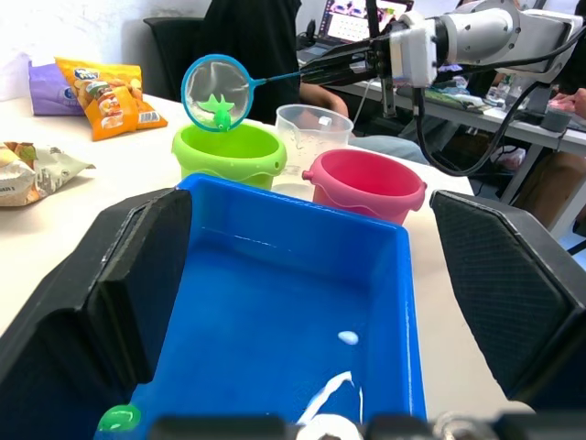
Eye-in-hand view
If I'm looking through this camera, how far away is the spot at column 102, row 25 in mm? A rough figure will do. around 745 mm
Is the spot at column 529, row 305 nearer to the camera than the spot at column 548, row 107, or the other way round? the spot at column 529, row 305
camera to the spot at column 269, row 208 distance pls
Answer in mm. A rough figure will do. around 310 mm
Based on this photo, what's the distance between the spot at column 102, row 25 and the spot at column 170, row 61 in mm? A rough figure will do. around 151 mm
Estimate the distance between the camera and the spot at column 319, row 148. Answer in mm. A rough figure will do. around 398 mm
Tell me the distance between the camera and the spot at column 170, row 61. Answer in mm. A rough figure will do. around 835 mm
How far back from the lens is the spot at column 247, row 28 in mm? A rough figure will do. around 846 mm
